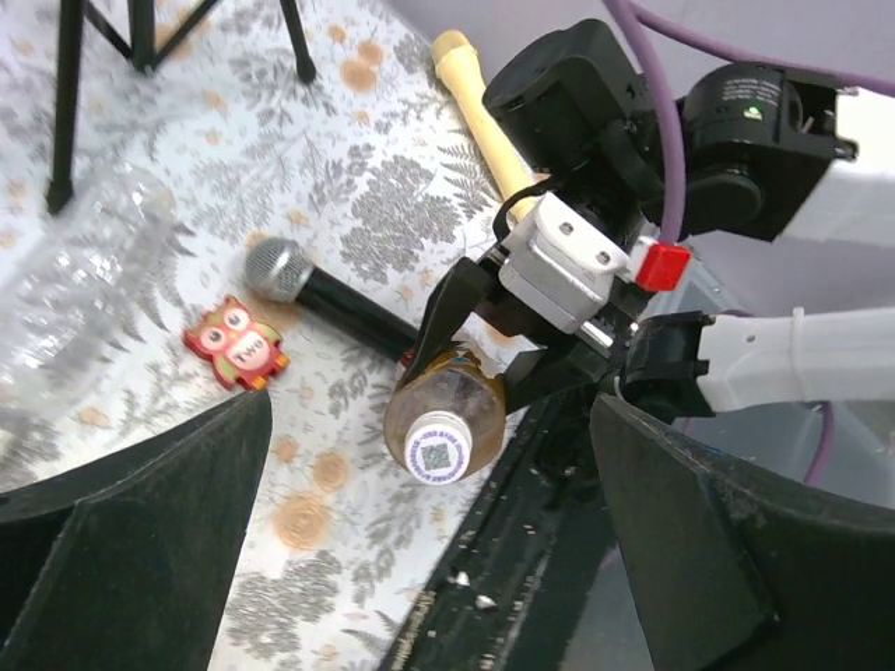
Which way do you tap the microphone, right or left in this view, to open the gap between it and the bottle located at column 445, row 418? left
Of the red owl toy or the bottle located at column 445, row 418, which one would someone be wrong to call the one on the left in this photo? the bottle
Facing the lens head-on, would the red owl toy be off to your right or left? right
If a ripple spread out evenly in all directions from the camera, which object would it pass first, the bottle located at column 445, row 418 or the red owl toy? the bottle
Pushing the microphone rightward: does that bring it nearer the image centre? yes
